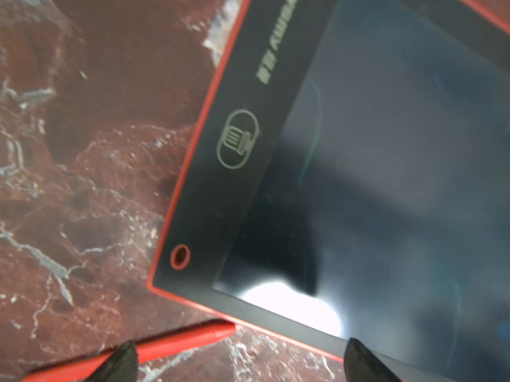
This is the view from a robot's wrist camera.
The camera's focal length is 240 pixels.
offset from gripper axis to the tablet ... 5.8 cm right, then 4.5 cm up.
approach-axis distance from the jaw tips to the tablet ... 2.9 cm.
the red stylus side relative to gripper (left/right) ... Left.
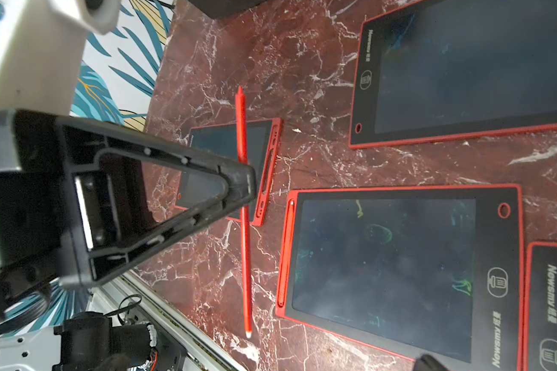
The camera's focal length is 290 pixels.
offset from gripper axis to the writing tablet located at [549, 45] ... 21.8 cm right, then 9.3 cm up.
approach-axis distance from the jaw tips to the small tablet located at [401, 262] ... 15.5 cm.
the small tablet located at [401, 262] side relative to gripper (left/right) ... Right.
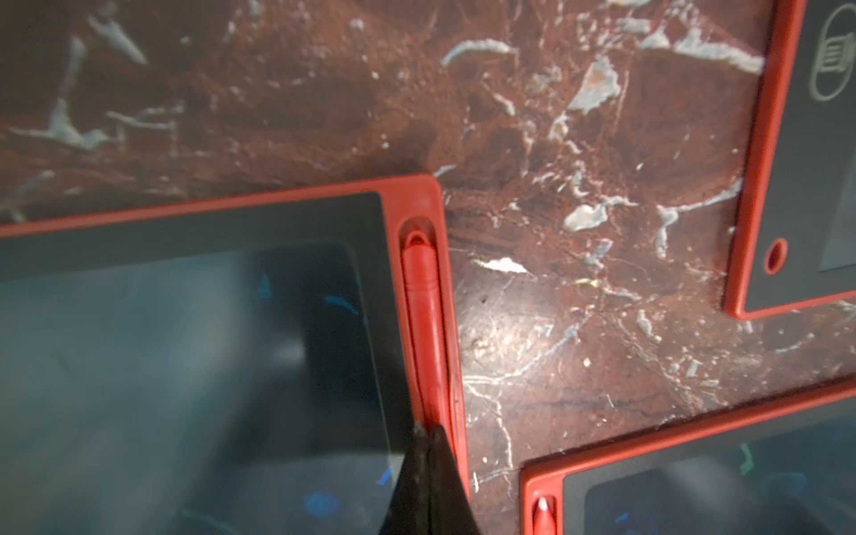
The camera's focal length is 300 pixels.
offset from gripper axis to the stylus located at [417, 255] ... 0.3 cm left, then 5.5 cm up.
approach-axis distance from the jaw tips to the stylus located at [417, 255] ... 0.9 cm.
